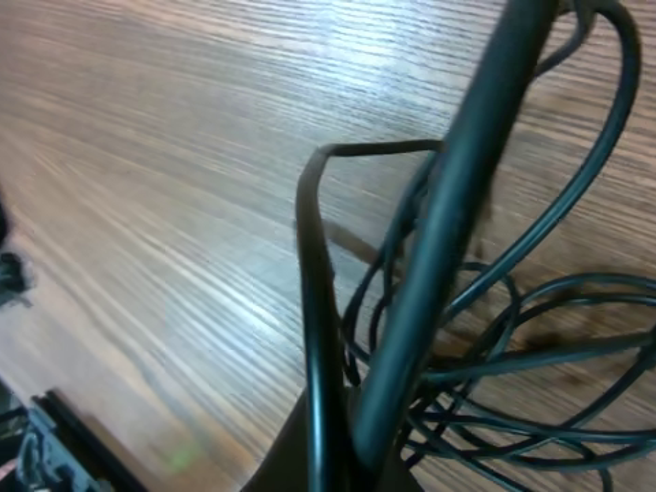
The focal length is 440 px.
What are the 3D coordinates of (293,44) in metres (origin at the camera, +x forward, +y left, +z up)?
(0.225, 0.018, 0.102)

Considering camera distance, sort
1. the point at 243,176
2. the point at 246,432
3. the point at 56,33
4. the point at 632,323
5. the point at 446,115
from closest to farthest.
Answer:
the point at 632,323
the point at 446,115
the point at 243,176
the point at 246,432
the point at 56,33

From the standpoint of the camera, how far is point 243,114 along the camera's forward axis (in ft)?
0.818

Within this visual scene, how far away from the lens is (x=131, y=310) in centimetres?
34.0

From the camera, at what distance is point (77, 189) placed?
0.358 meters

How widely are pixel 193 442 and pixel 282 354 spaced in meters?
0.124

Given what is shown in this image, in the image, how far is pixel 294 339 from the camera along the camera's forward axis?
25.4 cm

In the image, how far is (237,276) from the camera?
272 mm

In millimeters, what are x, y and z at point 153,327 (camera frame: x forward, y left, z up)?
(329, 128, -60)

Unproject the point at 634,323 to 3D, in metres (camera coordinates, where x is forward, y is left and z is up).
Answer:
(0.160, -0.113, -0.029)

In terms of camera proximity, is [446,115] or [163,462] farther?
[163,462]

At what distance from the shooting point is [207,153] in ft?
0.887

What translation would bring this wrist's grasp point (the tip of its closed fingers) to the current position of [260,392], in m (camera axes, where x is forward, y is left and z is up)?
(0.181, 0.043, -0.057)

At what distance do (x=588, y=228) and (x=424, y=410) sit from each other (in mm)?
98

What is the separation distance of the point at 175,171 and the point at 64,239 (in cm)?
16.2

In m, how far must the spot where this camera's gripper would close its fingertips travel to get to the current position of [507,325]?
0.114

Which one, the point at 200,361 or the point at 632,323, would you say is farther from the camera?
the point at 200,361

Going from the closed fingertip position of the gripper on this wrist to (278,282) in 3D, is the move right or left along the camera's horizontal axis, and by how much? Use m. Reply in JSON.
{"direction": "left", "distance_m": 0.030}

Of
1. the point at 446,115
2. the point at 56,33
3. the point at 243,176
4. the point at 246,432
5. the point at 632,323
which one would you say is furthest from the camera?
the point at 56,33

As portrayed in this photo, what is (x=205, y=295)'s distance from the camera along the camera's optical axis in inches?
11.42

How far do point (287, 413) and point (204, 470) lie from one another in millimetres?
107

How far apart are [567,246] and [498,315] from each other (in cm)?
4.0

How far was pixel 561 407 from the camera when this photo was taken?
0.588 ft

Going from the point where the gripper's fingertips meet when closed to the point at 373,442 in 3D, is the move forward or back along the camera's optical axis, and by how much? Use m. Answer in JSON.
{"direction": "back", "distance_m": 0.033}

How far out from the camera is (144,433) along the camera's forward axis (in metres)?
0.359

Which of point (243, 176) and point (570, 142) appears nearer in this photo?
point (570, 142)

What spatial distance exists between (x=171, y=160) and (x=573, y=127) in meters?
0.231
